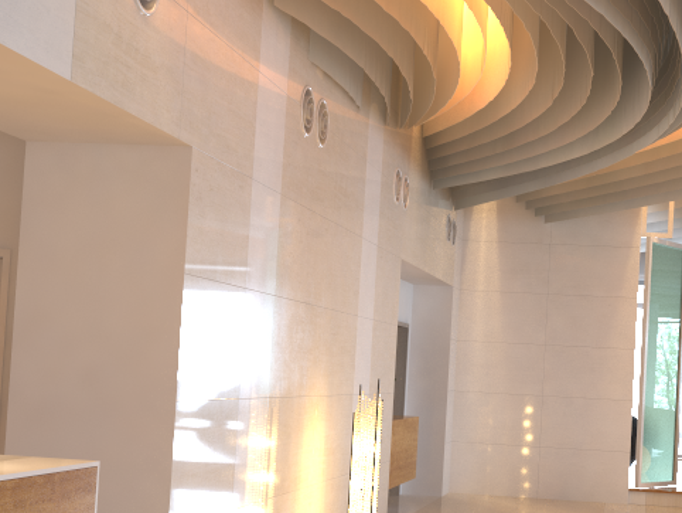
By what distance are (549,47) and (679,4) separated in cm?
330

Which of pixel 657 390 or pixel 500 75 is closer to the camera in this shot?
pixel 500 75

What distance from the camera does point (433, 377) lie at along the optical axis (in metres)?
15.5

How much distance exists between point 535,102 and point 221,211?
454cm

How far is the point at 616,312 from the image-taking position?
1562cm

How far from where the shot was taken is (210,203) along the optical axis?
6874 mm

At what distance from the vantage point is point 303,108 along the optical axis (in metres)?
8.60

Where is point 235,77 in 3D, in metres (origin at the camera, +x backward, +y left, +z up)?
(-7.21, 0.58, 1.00)

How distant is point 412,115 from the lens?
1202cm

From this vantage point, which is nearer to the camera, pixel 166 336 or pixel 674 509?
pixel 166 336

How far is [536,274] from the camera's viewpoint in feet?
52.2

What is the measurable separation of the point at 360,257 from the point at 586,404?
623 cm

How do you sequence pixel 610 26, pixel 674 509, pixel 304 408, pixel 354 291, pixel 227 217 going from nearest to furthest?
1. pixel 227 217
2. pixel 610 26
3. pixel 304 408
4. pixel 354 291
5. pixel 674 509

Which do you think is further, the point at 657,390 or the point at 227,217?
the point at 657,390

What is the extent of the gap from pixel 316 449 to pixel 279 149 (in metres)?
2.40

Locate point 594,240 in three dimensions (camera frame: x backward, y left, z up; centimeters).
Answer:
(-1578, -323, 21)

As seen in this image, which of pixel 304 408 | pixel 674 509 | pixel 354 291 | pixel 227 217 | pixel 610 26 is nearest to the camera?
pixel 227 217

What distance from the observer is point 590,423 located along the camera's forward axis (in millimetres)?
15563

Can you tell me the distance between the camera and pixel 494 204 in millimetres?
16131

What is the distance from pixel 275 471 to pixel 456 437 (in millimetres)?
7983

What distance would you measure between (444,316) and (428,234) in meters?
2.20

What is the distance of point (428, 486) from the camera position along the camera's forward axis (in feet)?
50.4

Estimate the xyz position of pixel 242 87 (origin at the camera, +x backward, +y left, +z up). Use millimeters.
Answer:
(-7339, 551, 960)
